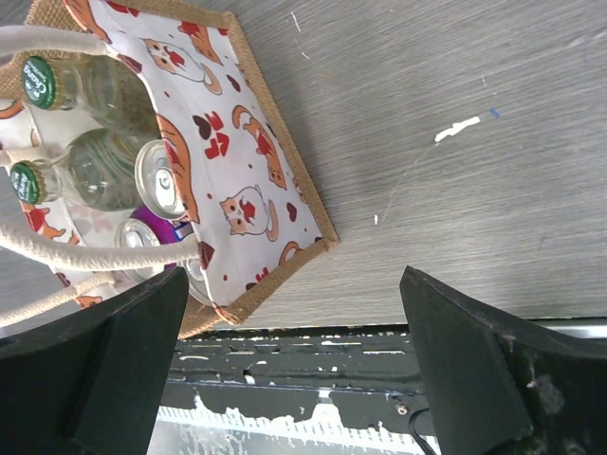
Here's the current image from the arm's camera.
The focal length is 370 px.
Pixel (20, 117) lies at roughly 26.8 centimetres from the camera.
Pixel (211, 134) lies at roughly 22.6 centimetres from the camera.
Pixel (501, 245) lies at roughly 27.2 centimetres from the camera.
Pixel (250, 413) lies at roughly 44.2 centimetres from the camera.
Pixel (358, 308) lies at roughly 34.1 centimetres from the camera.
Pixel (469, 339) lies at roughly 8.9 centimetres from the camera.
